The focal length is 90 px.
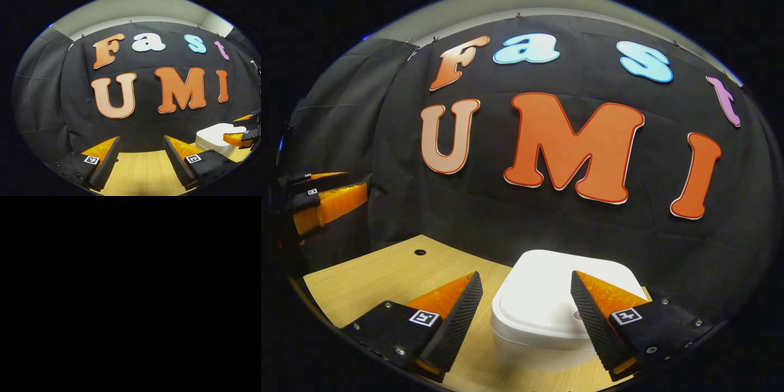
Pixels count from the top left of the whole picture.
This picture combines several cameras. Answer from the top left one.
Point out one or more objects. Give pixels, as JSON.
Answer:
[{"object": "bin", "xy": [211, 136]}]

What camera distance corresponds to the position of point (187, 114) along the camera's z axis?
48.7 centimetres

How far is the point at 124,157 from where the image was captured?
0.52 m

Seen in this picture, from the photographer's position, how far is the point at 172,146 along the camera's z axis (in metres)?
0.09

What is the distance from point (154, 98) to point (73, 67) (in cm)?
60.5

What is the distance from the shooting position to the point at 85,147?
1.623 ft

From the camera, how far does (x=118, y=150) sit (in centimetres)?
11.3

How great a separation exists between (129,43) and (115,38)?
0.14 meters

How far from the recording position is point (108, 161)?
69mm

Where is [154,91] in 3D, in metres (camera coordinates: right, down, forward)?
(0.140, -0.045, 0.499)

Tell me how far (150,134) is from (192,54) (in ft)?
2.41

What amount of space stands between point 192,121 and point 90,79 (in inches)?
31.06

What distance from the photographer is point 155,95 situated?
0.50 meters

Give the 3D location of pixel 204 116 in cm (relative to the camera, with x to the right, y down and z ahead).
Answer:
(55.1, 15.6, 46.5)

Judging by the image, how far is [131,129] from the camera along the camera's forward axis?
20.97 inches
